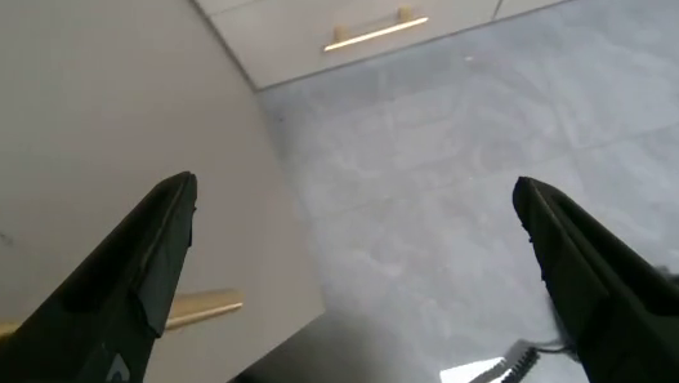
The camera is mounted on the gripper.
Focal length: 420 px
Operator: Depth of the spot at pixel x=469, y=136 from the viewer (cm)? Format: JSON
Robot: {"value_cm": 77.0}
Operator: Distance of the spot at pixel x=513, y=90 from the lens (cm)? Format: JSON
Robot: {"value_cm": 77.4}
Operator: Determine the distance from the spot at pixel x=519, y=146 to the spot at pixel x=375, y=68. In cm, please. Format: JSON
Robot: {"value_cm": 30.0}
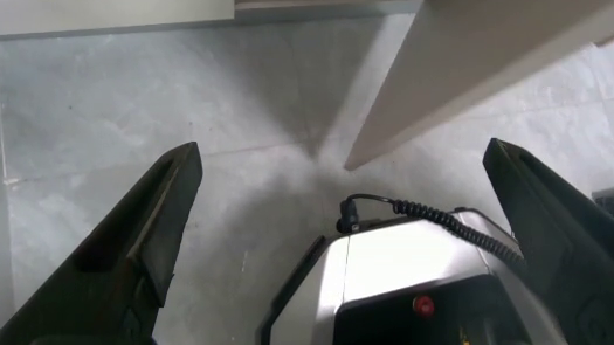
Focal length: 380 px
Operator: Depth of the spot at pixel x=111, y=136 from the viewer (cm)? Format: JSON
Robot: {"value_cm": 73.3}
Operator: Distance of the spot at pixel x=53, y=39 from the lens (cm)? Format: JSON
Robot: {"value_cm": 73.6}
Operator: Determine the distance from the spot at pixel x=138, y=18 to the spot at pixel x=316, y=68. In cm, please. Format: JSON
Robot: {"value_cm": 35.9}
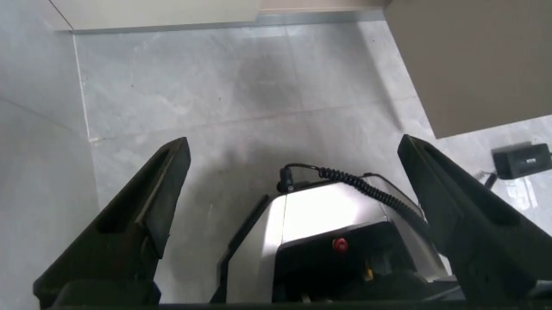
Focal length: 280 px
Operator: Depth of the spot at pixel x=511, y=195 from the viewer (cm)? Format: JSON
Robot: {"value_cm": 96.3}
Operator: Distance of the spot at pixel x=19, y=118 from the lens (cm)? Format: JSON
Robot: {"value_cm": 42.6}
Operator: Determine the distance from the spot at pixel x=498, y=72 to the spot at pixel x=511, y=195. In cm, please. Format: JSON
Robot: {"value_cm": 60.0}
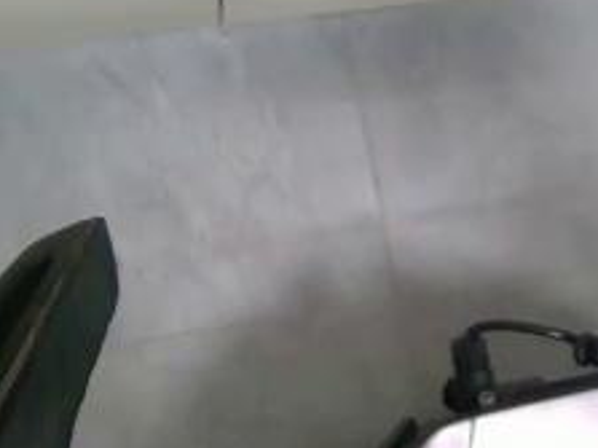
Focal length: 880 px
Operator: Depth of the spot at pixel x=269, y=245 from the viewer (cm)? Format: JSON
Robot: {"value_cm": 77.5}
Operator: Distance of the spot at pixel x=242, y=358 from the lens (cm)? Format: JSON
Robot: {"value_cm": 75.2}
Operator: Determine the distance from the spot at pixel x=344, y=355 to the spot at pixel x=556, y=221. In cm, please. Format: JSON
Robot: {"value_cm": 23.9}
